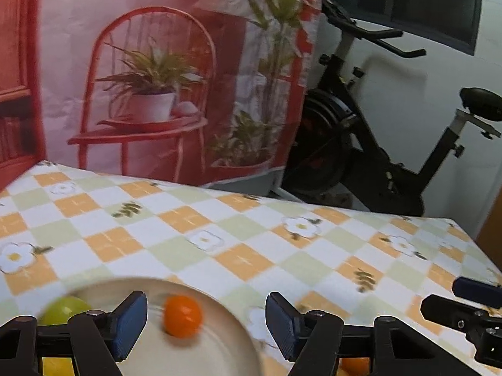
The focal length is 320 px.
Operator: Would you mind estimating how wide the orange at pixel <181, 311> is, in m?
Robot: About 0.033 m across.
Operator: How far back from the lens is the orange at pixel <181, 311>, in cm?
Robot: The camera is 26.5 cm from the orange at pixel <181, 311>.
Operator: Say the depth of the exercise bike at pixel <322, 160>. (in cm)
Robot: That's 138.7 cm.
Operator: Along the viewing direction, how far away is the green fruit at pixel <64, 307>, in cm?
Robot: The camera is 23.2 cm from the green fruit at pixel <64, 307>.
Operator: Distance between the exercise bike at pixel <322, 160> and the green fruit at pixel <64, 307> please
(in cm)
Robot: 137.0 cm
